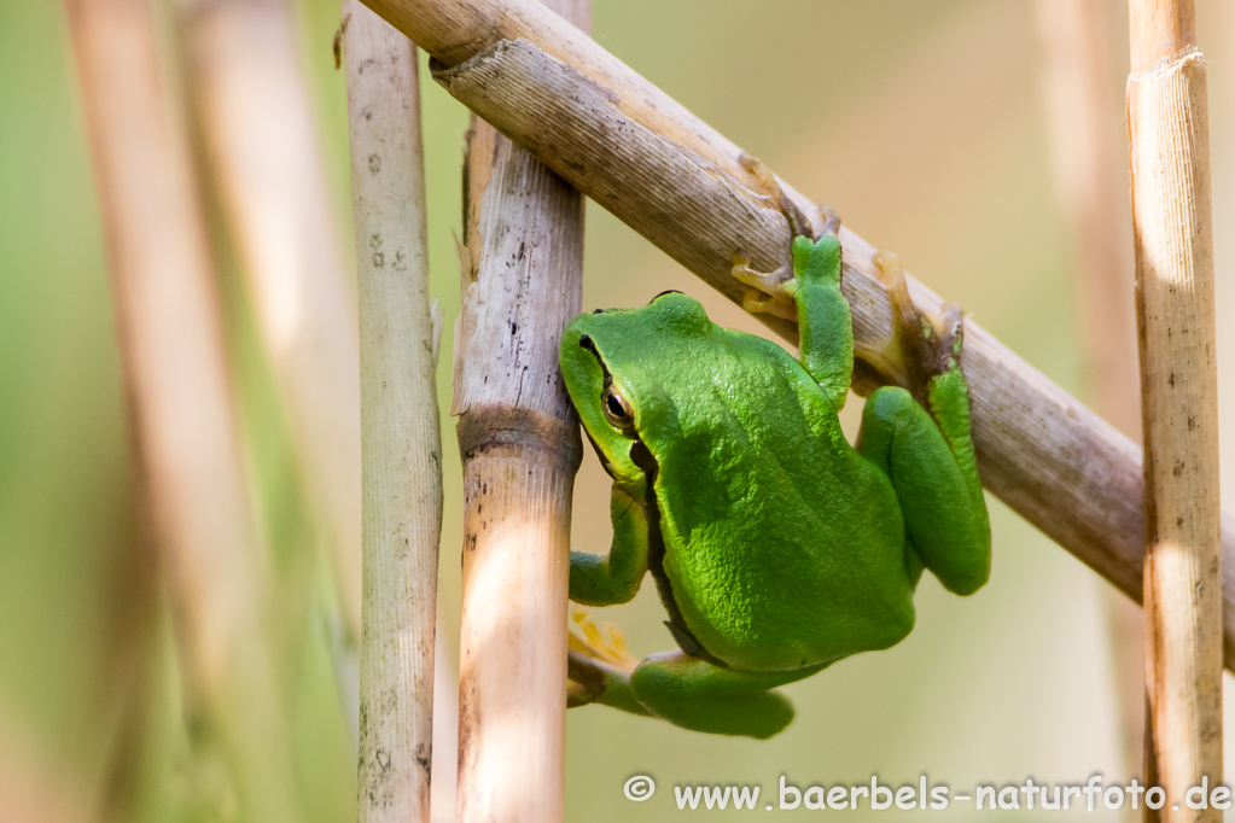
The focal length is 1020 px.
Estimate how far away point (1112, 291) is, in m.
0.113
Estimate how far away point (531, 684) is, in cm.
6.2
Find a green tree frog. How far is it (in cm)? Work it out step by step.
Location: (768, 490)
Edge pixels: (676, 723), (836, 220)
Size in pixels = sqrt((836 - 676)^2 + (723 - 220)^2) = 528 px
Physical size: about 4.4 cm
Depth = focal length * physical size / size in pixels = 1020 * 4.4 / 528 = 8.5 cm
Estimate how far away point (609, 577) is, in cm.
8.7
